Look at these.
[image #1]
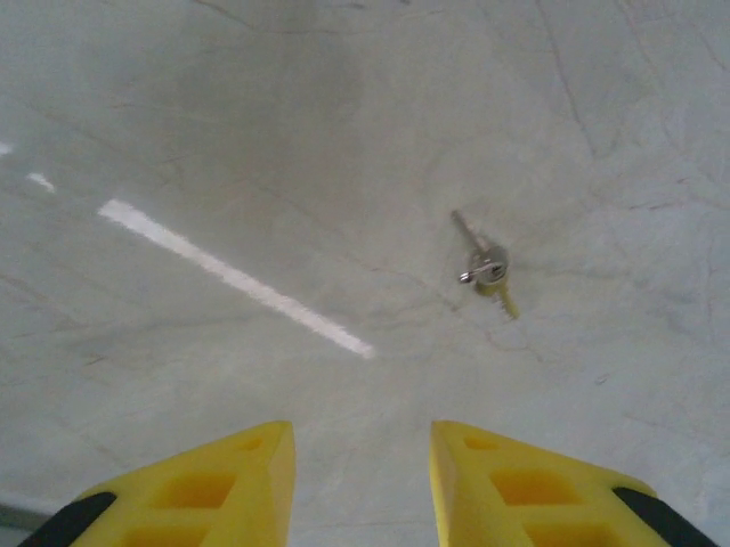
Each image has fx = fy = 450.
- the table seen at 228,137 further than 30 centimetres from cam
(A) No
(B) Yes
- A
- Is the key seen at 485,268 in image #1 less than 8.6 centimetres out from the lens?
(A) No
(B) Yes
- A
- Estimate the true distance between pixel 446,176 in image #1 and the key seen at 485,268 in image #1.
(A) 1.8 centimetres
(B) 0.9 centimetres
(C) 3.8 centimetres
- C
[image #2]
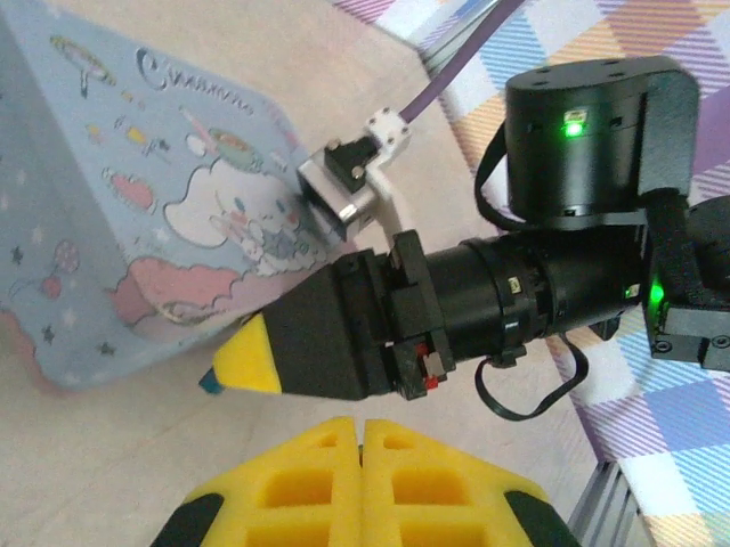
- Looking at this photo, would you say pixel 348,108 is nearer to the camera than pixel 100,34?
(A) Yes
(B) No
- B
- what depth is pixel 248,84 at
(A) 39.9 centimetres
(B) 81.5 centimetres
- A
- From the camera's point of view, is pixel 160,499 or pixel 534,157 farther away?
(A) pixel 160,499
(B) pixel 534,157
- A
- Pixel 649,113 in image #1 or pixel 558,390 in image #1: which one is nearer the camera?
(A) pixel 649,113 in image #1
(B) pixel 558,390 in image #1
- A
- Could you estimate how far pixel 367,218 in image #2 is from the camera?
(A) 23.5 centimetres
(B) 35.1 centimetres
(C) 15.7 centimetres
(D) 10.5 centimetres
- A
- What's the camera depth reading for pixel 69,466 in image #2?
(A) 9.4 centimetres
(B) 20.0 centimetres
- B
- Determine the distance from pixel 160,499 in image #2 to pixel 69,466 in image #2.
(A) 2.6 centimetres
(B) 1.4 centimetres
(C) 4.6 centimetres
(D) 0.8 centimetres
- C
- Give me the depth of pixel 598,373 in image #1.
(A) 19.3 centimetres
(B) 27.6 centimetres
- A
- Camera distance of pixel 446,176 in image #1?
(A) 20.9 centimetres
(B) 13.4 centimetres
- B
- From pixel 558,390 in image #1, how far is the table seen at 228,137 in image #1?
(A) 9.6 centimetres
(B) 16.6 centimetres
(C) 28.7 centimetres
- B
